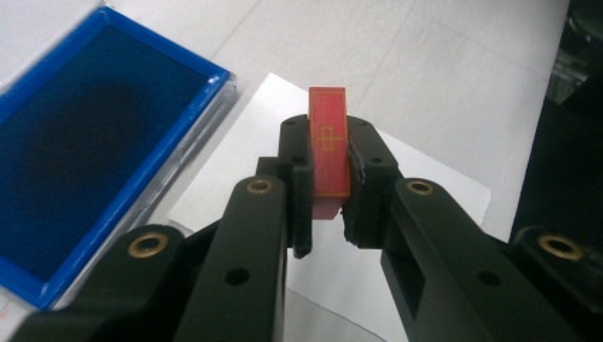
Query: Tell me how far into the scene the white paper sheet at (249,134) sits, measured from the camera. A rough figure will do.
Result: Depth: 17 centimeters.
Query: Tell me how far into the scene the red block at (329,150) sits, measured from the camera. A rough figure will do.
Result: Depth: 10 centimeters.
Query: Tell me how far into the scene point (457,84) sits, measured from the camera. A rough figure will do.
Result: Depth: 20 centimeters.
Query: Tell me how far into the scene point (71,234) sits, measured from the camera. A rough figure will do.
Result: Depth: 13 centimeters.
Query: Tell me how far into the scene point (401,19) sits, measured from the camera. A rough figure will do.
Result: Depth: 22 centimeters.
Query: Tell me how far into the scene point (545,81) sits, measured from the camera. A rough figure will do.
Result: Depth: 21 centimeters.
